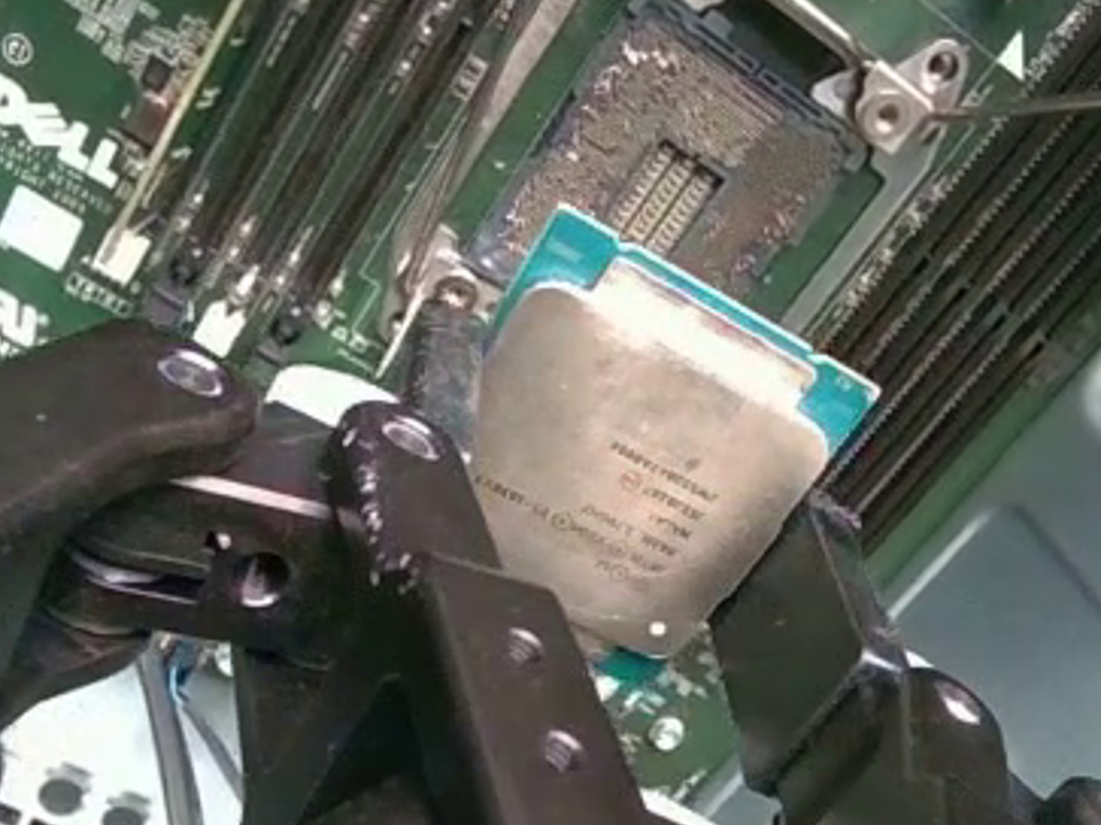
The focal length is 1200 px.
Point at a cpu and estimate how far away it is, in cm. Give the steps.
Pixel: (662, 480)
Edge pixels: (482, 361), (774, 536)
Size in pixels = sqrt((774 - 482)^2 + (536 - 361)^2) = 340 px
Actual size ≈ 4.2 cm
Distance from the camera = focal length * actual size / size in pixels = 1200 * 4.2 / 340 = 14.8 cm
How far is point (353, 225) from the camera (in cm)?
22.3
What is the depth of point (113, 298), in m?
0.232
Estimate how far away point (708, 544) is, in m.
0.148
